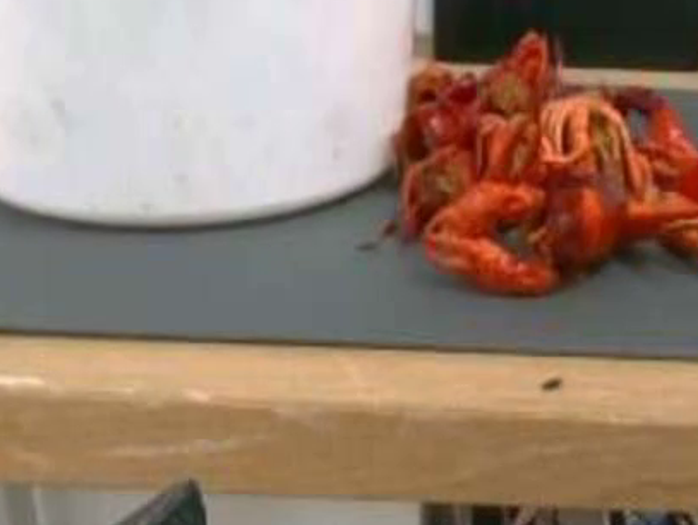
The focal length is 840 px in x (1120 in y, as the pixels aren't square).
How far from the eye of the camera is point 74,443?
23.7cm

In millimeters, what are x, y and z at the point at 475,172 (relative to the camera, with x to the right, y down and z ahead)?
(51, -26, 331)

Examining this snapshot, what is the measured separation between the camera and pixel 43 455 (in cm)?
23.9

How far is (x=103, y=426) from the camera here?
0.768ft

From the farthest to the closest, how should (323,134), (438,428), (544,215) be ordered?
(323,134), (544,215), (438,428)

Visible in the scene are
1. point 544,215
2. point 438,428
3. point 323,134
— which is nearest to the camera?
point 438,428

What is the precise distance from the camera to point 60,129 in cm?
32.4

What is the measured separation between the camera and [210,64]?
311 millimetres

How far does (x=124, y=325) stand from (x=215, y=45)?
0.086 metres

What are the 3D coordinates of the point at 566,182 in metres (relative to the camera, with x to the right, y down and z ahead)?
(0.074, -0.020, 0.279)

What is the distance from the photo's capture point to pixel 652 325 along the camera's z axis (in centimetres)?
25.0

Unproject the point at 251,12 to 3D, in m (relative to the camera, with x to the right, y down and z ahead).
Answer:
(-0.032, -0.064, 0.308)

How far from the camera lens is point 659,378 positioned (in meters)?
0.227

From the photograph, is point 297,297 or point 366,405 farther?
point 297,297

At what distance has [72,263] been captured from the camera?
1.009 ft

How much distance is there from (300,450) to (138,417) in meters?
0.044

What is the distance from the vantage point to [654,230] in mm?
290

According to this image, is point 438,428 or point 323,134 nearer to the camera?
point 438,428

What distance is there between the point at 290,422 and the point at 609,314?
0.346ft

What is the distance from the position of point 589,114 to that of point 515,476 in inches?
6.47

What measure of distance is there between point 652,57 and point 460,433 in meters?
0.526

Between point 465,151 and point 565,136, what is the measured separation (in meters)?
0.042
